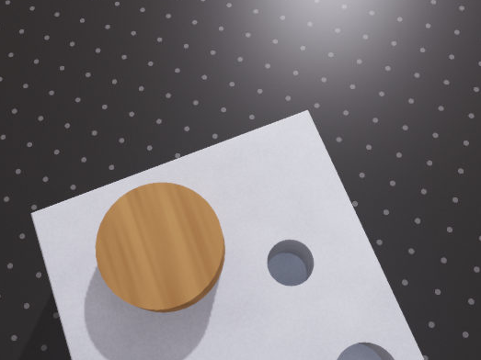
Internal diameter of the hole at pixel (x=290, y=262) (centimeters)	1.5
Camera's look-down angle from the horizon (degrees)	73
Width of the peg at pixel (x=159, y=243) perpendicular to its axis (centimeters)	4.0
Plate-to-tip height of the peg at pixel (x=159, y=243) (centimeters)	1.3
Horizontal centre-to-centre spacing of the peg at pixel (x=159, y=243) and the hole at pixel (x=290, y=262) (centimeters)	4.1
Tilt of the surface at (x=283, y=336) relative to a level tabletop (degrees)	0
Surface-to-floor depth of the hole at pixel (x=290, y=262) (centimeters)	2.7
